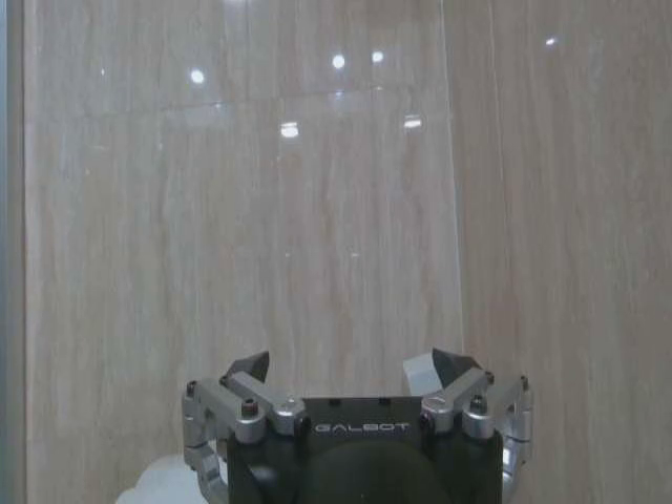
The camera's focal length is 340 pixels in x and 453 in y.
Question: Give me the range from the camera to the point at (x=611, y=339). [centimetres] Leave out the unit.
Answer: 34.3

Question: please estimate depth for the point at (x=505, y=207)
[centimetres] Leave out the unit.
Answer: 55.4

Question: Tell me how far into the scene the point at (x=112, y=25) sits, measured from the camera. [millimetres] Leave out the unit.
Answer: 851

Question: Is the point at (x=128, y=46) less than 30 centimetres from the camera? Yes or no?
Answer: no

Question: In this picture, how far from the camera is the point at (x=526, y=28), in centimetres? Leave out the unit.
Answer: 47.8

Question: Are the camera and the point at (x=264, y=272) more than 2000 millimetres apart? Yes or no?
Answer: no

